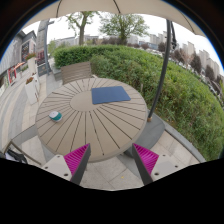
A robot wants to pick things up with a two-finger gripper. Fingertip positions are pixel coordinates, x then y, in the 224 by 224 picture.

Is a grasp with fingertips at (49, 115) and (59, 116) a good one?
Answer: No

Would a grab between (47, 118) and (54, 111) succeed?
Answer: No

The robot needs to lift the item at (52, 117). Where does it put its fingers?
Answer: [[54, 123], [62, 113]]

